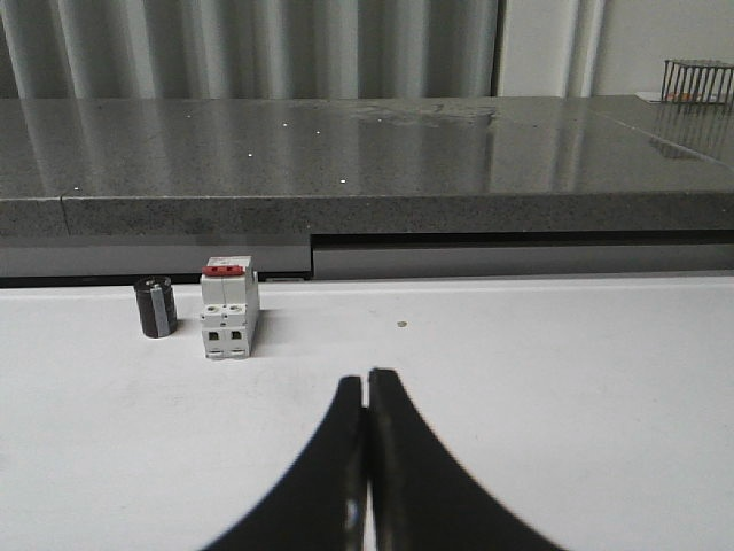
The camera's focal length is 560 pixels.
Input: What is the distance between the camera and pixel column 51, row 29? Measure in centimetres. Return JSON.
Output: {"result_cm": 101.8}
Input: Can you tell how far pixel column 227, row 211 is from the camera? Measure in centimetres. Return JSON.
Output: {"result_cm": 54.6}
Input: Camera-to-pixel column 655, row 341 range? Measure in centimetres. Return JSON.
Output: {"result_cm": 48.3}
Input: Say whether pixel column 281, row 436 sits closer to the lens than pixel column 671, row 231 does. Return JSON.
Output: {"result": true}
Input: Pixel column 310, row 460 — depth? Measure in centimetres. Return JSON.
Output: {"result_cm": 8.1}
